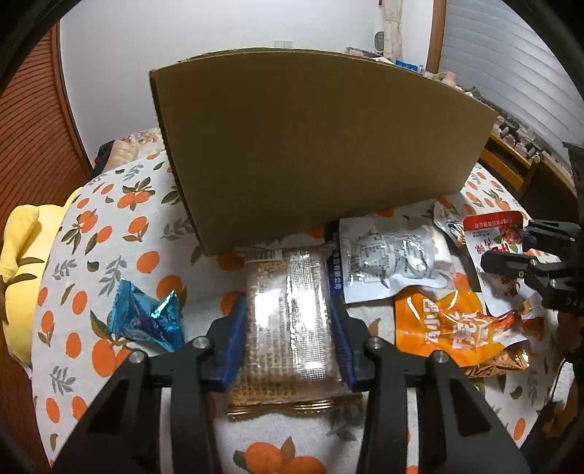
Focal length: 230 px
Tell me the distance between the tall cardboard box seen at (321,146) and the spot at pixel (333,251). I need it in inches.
2.8
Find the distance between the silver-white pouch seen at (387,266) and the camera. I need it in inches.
5.2
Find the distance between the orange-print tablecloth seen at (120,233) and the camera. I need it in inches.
6.4
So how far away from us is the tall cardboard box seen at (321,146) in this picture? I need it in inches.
4.4
